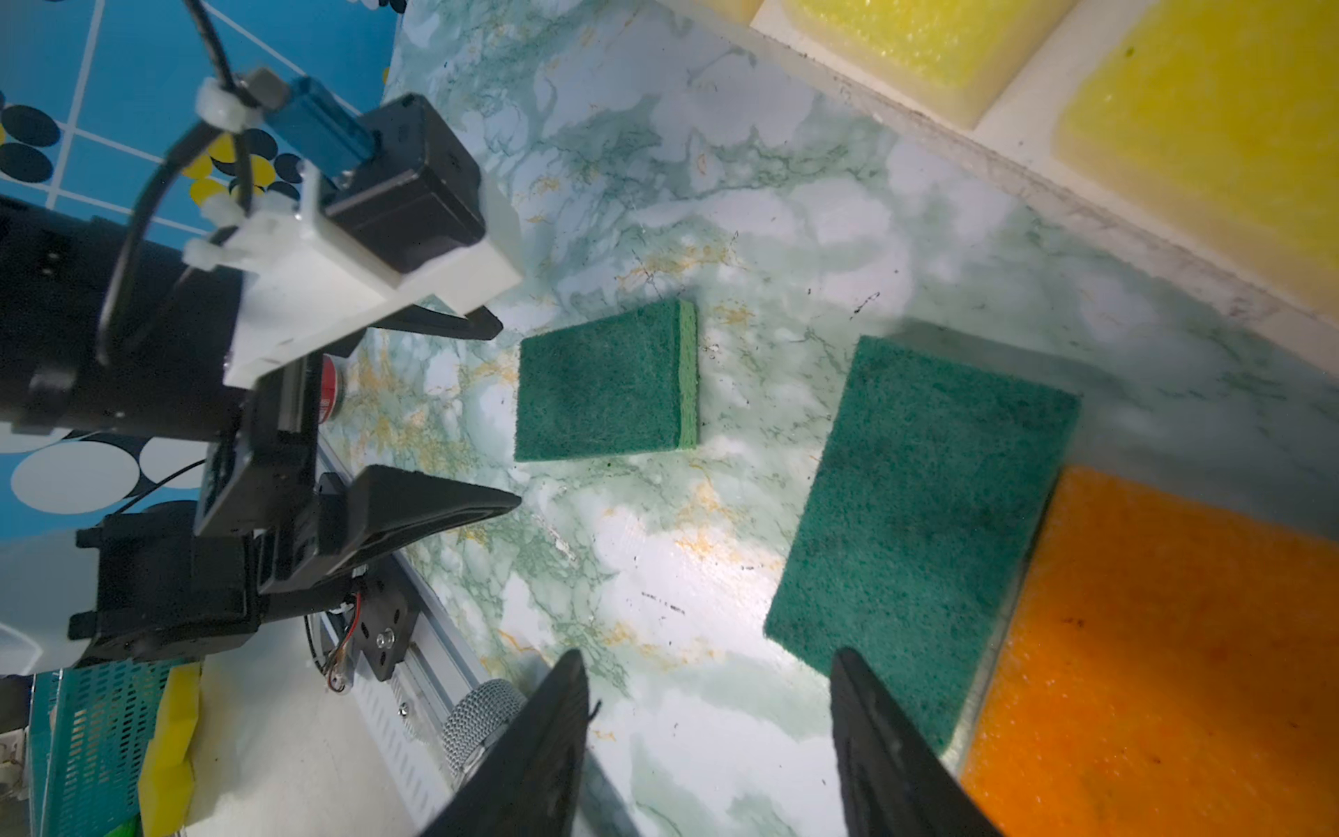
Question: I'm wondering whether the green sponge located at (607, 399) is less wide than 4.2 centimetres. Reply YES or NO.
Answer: NO

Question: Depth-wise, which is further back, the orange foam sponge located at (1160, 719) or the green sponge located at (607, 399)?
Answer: the green sponge

